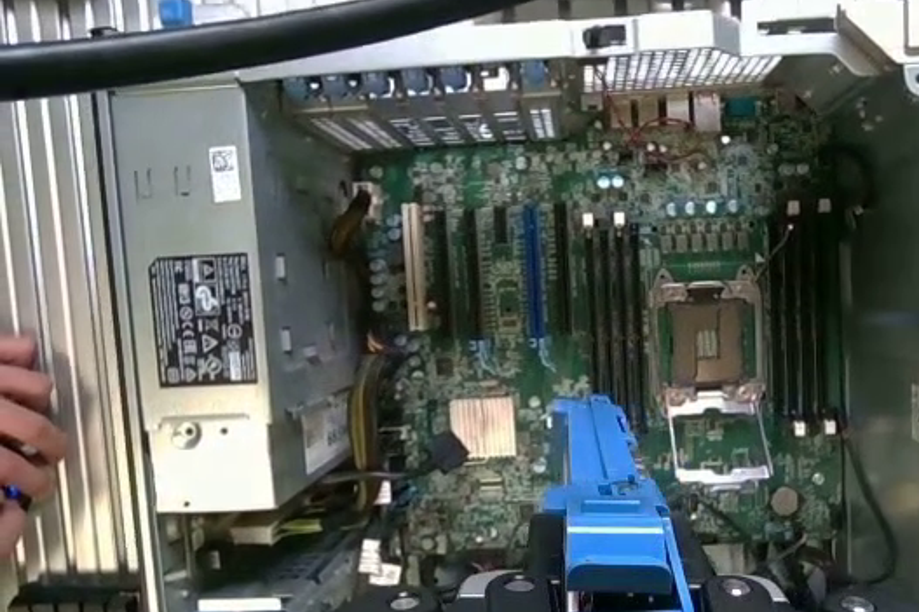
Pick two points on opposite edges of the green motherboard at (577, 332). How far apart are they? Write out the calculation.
Actual span ~ 30.0 cm
Edges: (402, 343), (834, 316)
Span in pixels = sqrt((834 - 402)**2 + (343 - 316)**2) = 433 px
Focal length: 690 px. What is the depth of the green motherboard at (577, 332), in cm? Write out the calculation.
Distance from the camera = focal length * actual span / span in pixels = 690 * 30.0 / 433 = 47.8 cm
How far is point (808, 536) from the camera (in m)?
0.485
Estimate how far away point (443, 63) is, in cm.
32.0
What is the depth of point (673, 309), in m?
0.474
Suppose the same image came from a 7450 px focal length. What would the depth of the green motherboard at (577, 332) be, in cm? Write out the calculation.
Distance from the camera = focal length * actual span / span in pixels = 7450 * 30.0 / 433 = 516.2 cm
